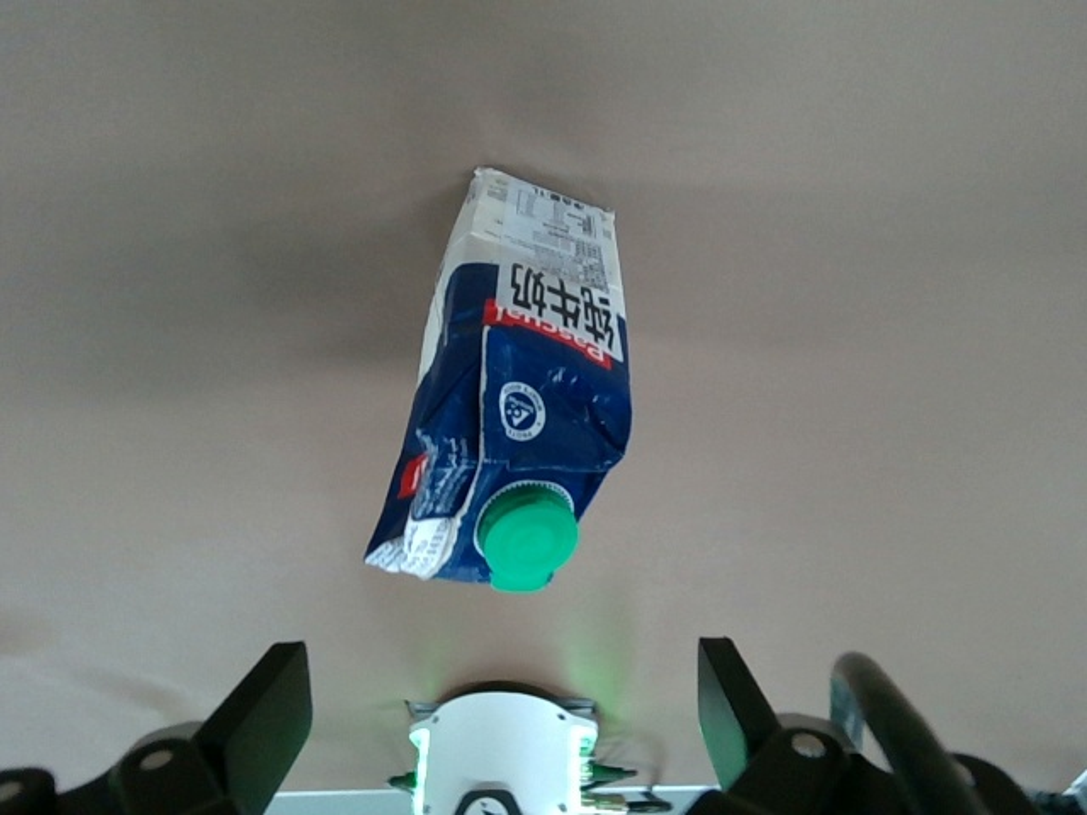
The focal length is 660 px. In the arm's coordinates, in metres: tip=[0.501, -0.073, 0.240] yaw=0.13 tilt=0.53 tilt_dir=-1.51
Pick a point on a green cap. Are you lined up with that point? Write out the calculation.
Green cap: pixel (530, 525)
Where the gripper would land: (515, 520)
Offset right in the picture ≈ 0.005 m
Offset up in the picture ≈ -0.004 m
Picture right, in the arm's axes = (cos(yaw), sin(yaw)) = (cos(0.13), sin(0.13)) = (0.992, 0.130)
Picture up, in the arm's axes = (-sin(yaw), cos(yaw)) = (-0.130, 0.992)
Move = offset right * picture right + offset up * picture up = 0.005 * (0.992, 0.130) + (-0.004) * (-0.130, 0.992) = (0.005, -0.003) m
Target = tip + move = (0.501, -0.073) + (0.005, -0.003) = (0.506, -0.076) m
Length of the move = sqrt(0.005^2 + (-0.003)^2) = 0.006 m
Lined up (within 0.02 m)? 0.006 < 0.02, so yes
